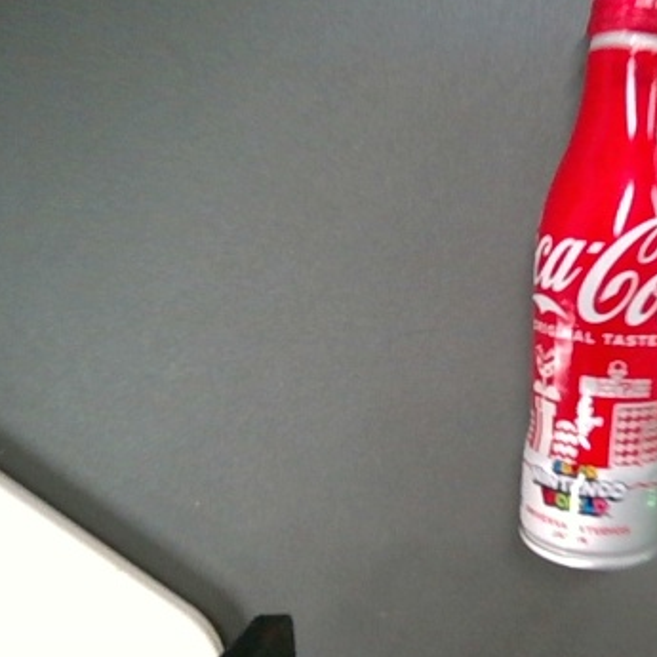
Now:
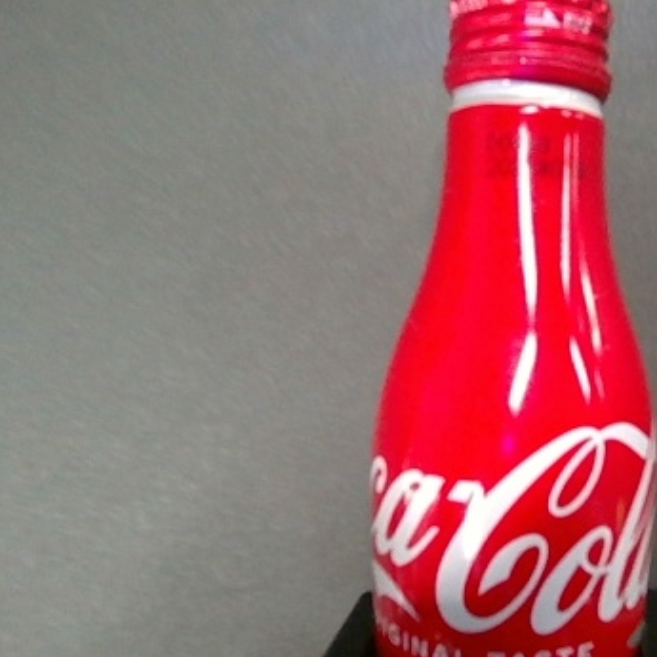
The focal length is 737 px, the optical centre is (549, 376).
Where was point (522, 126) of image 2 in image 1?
[631, 58]
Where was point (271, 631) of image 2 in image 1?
[468, 342]
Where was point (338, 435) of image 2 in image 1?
[510, 228]
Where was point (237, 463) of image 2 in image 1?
[453, 243]
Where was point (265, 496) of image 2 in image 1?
[468, 262]
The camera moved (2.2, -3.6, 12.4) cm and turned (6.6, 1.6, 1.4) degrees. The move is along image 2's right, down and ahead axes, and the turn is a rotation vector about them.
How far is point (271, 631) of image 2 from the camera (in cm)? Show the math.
In image 1: (468, 342)
Lens distortion: small
Without the rotation = (468, 342) rotated by (-6.6, -1.6, -1.4) degrees = (447, 429)
Shift in y = 429 - 631 = -202 px
Pixels from centre = 429 - 376 = 53 px
Depth = (focal length * move down - pixels from centre * move ahead) / shift = (737 * (-3.6) - 53 * 12.4) / (-202) = (-2653.2 - 657.2) / (-202) = -3310.4 / (-202) = 16.4 cm
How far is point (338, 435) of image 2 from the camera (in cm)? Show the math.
In image 1: (510, 228)
Lens distortion: small
Without the rotation = (510, 228) rotated by (-6.6, -1.6, -1.4) degrees = (488, 316)
Shift in x = 488 - 338 = 150 px
Pixels from centre = 488 - 549 = -61 px
Depth = (focal length * move right - pixels from centre * move ahead) / shift = (737 * 2.2 - (-61) * 12.4) / 150 = (1621.4 - (-756.4)) / 150 = 2377.8 / 150 = 15.9 cm
